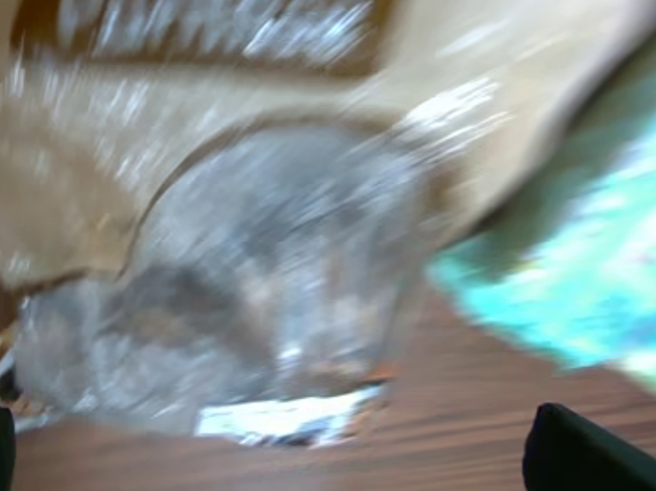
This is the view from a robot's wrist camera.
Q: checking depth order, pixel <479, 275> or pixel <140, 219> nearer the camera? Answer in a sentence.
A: Pixel <140, 219> is closer to the camera.
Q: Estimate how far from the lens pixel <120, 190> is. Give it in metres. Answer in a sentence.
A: I'd say 0.124 m.
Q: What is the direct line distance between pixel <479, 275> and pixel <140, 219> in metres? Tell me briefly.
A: Best guess: 0.099 m.
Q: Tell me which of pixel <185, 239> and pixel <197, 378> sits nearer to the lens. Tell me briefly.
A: Pixel <185, 239>, I think.
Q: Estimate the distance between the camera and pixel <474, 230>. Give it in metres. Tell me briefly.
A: About 0.184 m from the camera.
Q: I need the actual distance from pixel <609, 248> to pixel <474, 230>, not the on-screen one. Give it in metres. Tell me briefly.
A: roughly 0.037 m
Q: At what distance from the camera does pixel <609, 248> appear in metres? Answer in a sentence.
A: It's 0.178 m away.
